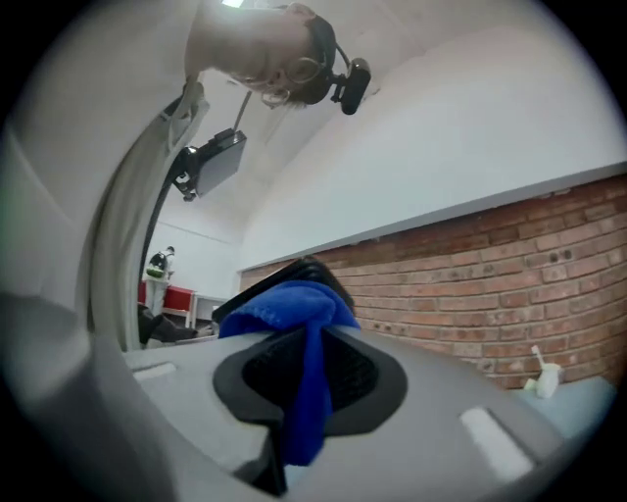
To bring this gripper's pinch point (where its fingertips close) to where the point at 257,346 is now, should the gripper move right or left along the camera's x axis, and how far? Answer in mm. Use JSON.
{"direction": "left", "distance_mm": 23}

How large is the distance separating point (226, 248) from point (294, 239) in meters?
2.965

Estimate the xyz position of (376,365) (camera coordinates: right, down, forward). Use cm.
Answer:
(2.8, 5.0, 5.3)

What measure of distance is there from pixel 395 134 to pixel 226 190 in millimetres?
3456

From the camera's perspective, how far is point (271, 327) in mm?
93

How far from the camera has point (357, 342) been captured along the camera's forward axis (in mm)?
75

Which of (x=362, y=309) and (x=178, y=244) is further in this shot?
(x=178, y=244)

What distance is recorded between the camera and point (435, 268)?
529 millimetres

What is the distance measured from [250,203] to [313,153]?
98.00 inches

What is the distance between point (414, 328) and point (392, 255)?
0.365 m

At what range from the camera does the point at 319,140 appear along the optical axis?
4.700 ft

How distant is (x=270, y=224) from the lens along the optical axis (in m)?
1.986

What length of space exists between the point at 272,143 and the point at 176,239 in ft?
10.338

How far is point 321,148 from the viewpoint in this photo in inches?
52.83

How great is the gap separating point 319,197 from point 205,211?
11.935 ft

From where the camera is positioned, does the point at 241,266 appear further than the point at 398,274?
Yes

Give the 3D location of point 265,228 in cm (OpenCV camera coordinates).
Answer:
(-70.5, -32.9, 211.8)

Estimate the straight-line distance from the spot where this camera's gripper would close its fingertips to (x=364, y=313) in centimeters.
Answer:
75.4

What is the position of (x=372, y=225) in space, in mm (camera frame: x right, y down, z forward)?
(285, -127, 684)

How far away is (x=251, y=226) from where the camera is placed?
3.074 metres

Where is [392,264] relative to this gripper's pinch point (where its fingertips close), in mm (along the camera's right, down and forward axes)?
(404, 13, 591)

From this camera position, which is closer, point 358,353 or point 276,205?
point 358,353

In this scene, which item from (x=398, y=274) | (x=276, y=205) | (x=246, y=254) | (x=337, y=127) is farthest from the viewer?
(x=246, y=254)

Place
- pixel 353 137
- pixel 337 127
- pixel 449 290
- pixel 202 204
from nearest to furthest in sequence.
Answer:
pixel 449 290 → pixel 353 137 → pixel 337 127 → pixel 202 204

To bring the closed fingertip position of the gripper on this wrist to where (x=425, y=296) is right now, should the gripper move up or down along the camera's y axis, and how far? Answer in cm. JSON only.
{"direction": "down", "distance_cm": 14.1}

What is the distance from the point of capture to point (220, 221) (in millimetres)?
3488

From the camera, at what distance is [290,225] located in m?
1.437
